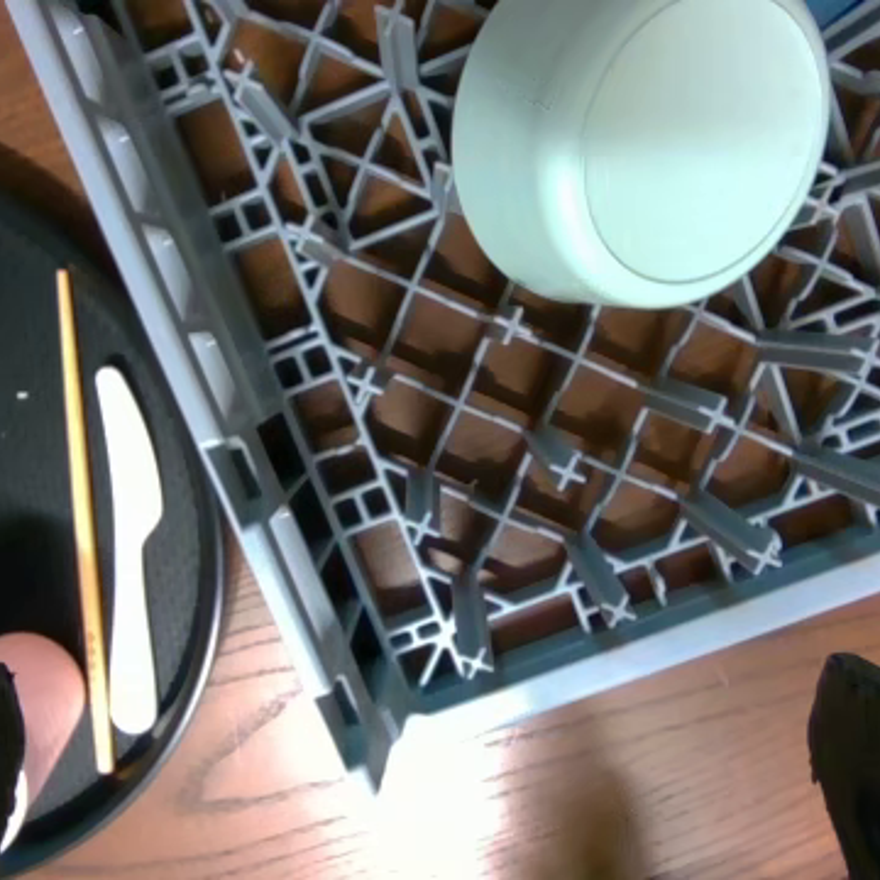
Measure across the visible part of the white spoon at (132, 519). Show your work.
True size ≈ 17.0 cm
Edge pixels: (126, 379), (142, 733)
Size in the image = sqrt((142 - 126)^2 + (733 - 379)^2) = 354 px
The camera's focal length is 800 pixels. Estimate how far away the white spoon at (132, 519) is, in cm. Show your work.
Depth = focal length * true size / size in the image = 800 * 17.0 / 354 = 38.4 cm
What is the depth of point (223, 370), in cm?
28.9
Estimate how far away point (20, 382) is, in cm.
36.0
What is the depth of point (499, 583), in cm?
36.4
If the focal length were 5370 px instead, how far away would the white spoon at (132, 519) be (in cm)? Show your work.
Depth = focal length * true size / size in the image = 5370 * 17.0 / 354 = 257.9 cm
